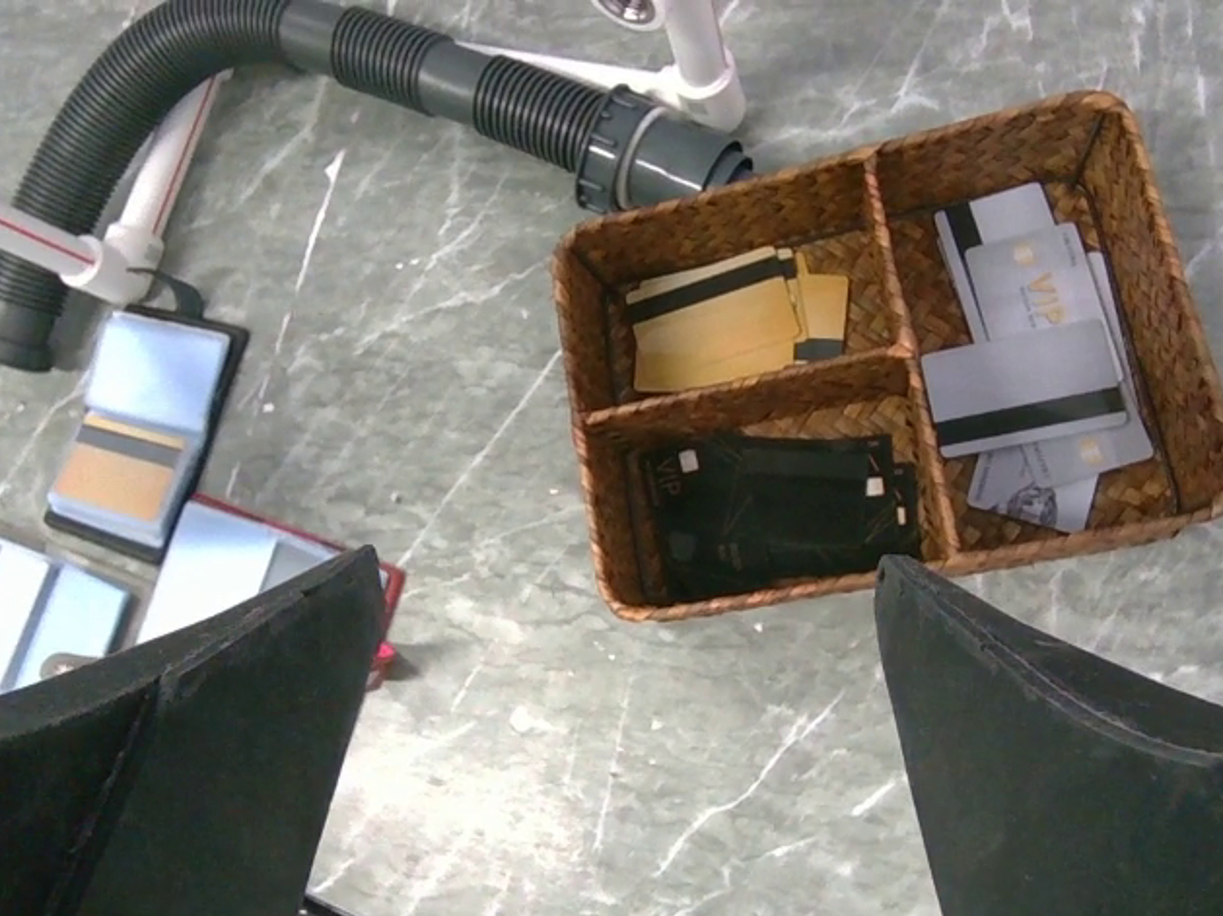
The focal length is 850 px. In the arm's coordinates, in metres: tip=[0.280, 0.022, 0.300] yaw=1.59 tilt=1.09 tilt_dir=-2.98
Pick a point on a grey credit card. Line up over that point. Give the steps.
Grey credit card: at (1027, 387)
Going straight down, the gripper lands at: (802, 612)
Offset right in the image ≈ 0.114 m
Offset up in the image ≈ 0.106 m
Image right, in the arm's axes = (cos(yaw), sin(yaw)) = (cos(1.59), sin(1.59)) = (-0.019, 1.000)
Image up, in the arm's axes = (-sin(yaw), cos(yaw)) = (-1.000, -0.019)
Move = offset right × image right + offset up × image up = 0.114 × (-0.019, 1.000) + 0.106 × (-1.000, -0.019) = (-0.108, 0.112) m
New position = tip + move = (0.280, 0.022) + (-0.108, 0.112) = (0.172, 0.134) m
Distance to move = √((-0.108)² + 0.112²) = 0.156 m
Lined up before the move (within 0.02 m)? 0.156 ≥ 0.02, so no
